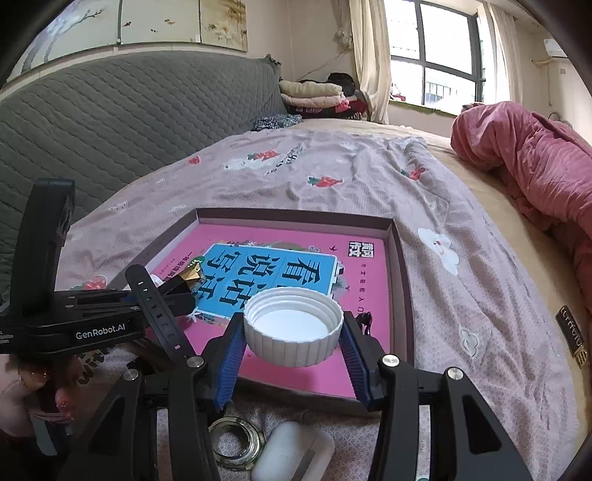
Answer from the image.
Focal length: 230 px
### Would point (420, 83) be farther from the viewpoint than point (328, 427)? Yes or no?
Yes.

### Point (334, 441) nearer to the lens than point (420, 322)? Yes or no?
Yes.

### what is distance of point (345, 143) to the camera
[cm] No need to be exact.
~68 cm.

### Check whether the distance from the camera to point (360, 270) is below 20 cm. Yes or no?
No.

